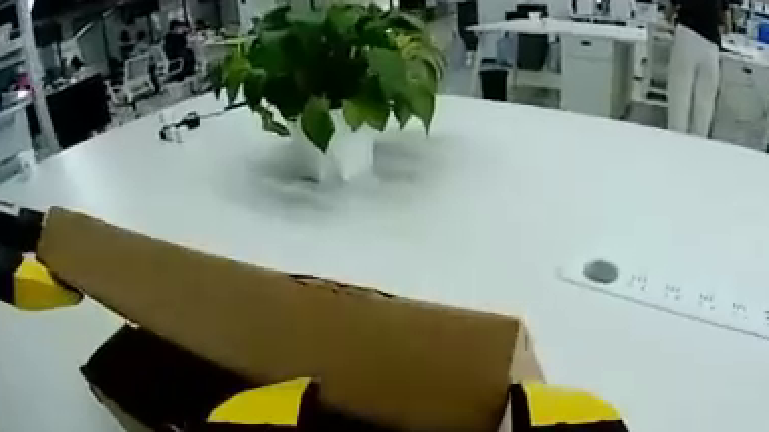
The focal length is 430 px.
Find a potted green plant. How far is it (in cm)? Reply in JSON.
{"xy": [325, 75], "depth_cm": 57.7}
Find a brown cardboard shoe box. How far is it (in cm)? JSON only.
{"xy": [412, 372], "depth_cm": 11.4}
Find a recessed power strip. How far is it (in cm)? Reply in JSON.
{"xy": [677, 295], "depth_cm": 38.4}
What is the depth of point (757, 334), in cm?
30.9
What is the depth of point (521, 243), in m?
0.503
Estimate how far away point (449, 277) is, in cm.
45.7
